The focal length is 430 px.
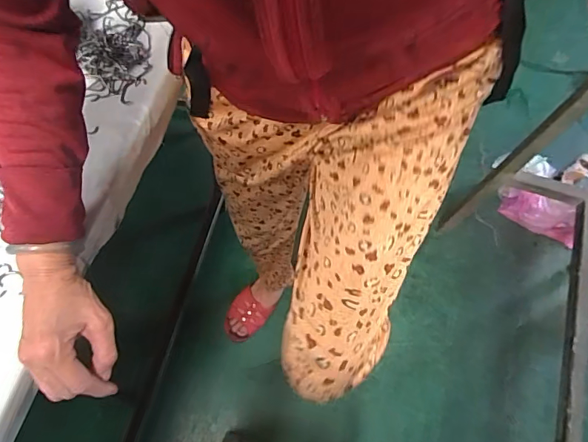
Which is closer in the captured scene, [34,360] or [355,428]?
[34,360]

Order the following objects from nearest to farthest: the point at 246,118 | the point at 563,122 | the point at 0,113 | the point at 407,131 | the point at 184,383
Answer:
the point at 0,113 < the point at 407,131 < the point at 246,118 < the point at 563,122 < the point at 184,383

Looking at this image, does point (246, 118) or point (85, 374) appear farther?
point (246, 118)

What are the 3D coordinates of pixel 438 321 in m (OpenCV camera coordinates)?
(0.396, 0.284, 1.283)

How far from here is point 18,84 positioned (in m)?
0.295

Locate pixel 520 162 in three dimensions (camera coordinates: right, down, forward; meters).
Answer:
(0.482, -0.127, 1.018)

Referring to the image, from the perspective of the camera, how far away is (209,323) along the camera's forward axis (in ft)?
3.754

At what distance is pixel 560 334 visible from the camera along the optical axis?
126.1 cm

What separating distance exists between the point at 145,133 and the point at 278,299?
77.4 centimetres

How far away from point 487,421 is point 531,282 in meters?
0.411

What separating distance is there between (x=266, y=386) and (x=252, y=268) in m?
0.321

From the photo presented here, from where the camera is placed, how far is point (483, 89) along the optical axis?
44.0 cm

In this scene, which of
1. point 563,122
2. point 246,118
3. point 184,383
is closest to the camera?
point 246,118

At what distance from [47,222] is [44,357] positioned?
105 millimetres

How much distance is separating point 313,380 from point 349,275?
4.92 inches

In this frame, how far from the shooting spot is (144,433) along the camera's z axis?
0.948m

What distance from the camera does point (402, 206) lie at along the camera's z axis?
45.3 cm

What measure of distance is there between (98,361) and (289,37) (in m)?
0.291

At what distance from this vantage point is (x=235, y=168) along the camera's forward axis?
584 millimetres

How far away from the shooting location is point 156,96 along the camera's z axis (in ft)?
1.616

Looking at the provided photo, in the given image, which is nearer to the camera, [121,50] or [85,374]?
[85,374]

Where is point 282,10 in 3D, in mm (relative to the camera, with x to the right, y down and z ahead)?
(-7, -101, 211)

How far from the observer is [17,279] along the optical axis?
14.78 inches
